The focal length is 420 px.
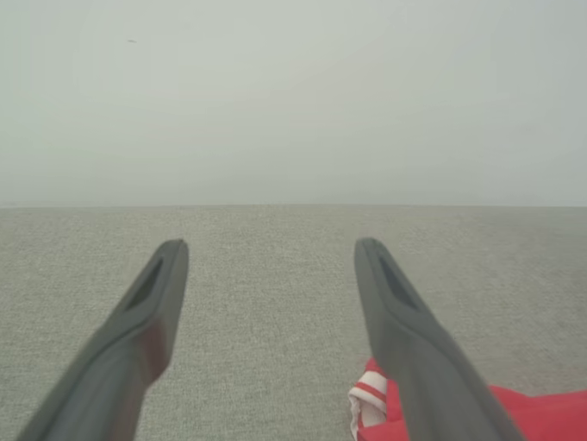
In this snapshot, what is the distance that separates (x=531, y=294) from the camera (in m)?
0.366

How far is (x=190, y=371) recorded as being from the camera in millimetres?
263

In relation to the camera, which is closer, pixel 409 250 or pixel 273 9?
pixel 409 250

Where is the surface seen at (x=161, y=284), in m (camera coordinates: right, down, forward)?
(-0.028, 0.013, 0.089)

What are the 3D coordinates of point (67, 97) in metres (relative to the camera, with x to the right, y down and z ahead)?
(-0.320, -0.176, 0.591)

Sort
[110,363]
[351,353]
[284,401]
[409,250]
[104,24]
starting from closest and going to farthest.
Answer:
1. [110,363]
2. [284,401]
3. [351,353]
4. [409,250]
5. [104,24]

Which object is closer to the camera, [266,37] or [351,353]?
[351,353]

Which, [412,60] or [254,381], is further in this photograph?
[412,60]

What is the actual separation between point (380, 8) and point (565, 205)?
1.758ft

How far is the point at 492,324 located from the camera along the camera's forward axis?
32.5 centimetres

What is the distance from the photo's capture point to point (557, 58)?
682 millimetres

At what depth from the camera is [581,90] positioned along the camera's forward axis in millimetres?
715

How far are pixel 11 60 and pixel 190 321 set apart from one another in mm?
496

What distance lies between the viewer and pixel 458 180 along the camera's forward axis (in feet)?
2.464

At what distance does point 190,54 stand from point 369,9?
0.263 m

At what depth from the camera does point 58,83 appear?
58.2 cm

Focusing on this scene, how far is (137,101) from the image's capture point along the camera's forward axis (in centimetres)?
60.8

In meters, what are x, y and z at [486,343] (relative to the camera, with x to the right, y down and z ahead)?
(0.141, 0.089, 0.308)

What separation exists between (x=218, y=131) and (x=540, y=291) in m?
0.473

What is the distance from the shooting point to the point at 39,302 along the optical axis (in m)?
0.307

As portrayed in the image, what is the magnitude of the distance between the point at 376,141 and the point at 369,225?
0.265 metres

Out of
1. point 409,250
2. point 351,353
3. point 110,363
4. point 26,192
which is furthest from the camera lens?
point 26,192

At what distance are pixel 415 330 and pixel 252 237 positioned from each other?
13.84 inches
